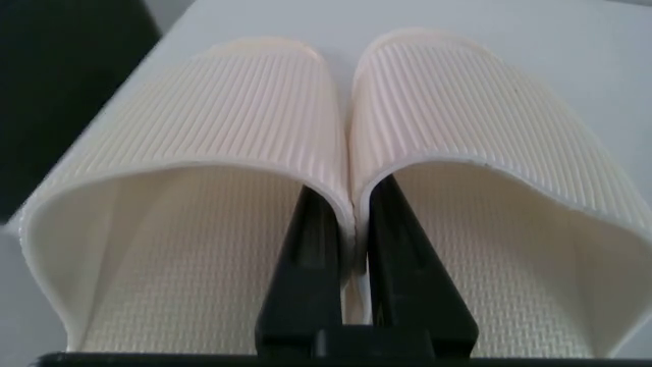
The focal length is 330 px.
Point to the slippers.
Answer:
[255, 184]

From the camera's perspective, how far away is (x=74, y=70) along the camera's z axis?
40.1 cm

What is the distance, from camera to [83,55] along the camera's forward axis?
40.0 centimetres

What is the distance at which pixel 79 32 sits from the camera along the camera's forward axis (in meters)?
0.38

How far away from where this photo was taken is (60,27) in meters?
0.37

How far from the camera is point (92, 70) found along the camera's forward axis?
0.41 metres
